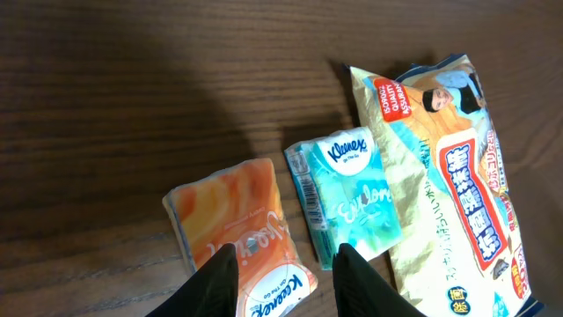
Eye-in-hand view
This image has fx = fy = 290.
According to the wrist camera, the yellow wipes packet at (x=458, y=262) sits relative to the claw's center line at 6.2 centimeters down.
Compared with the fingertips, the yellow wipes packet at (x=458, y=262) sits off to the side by 10.9 centimeters right.
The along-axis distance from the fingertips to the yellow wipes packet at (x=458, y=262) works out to 5.8 centimeters.
